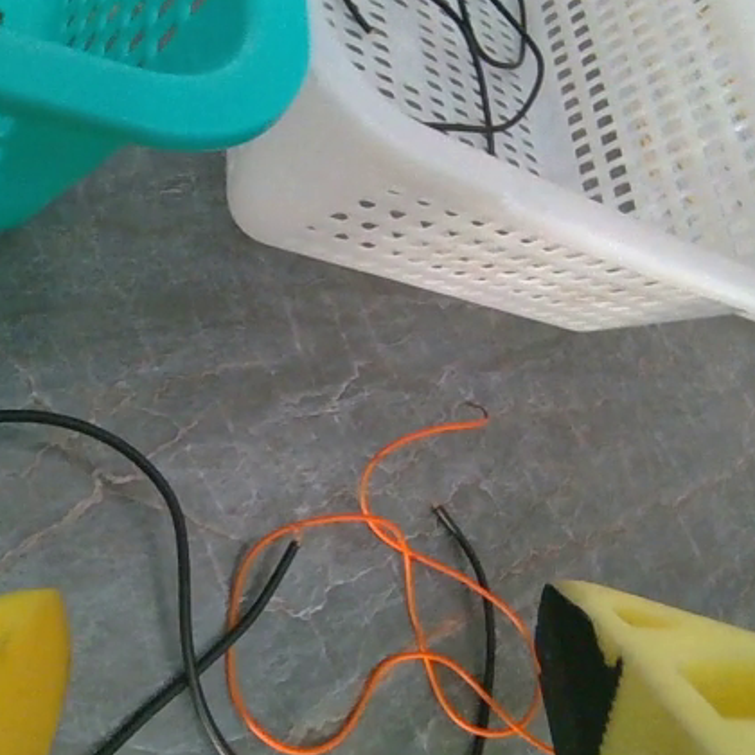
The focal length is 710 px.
Input: Am I, at my fingertips, closer than 10 cm to the white basket at (666,187)?
Output: no
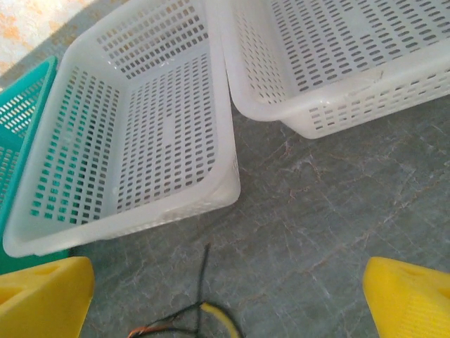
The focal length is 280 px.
Input: Am I, at my fingertips, closer than 13 cm to the white basket at (324,67)?
Output: no
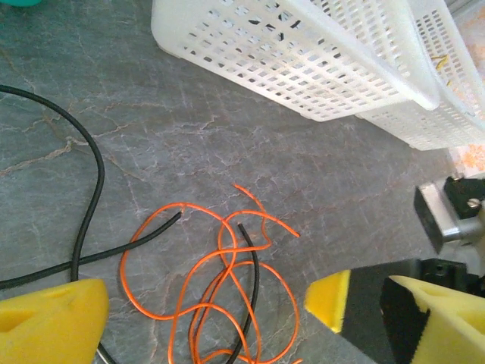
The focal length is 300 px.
Input: Am I, at my fingertips, closer than 40 cm to the white basket at (332,58)?
Output: yes
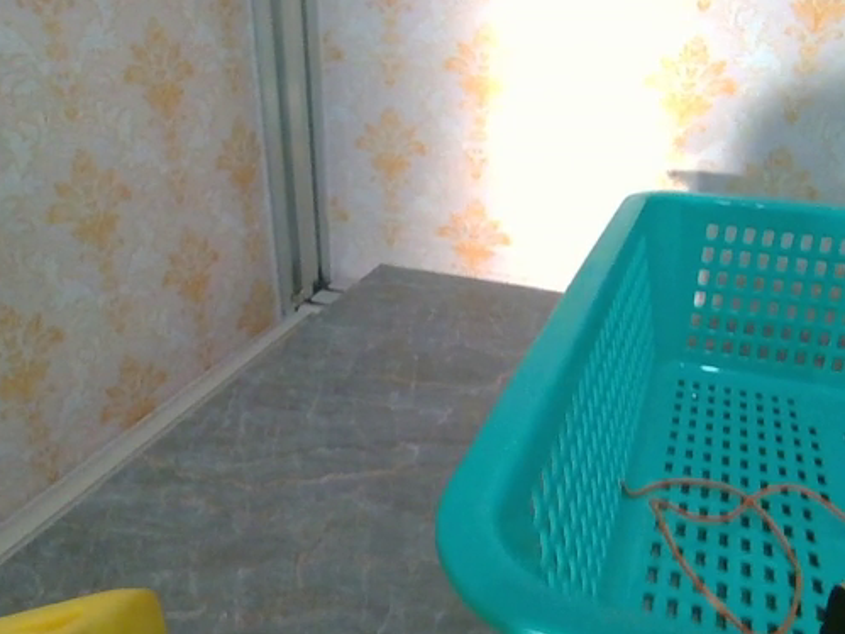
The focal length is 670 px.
Input: Am I, at my fingertips, closer than 20 cm to the teal basket at (713,339)?
Output: no
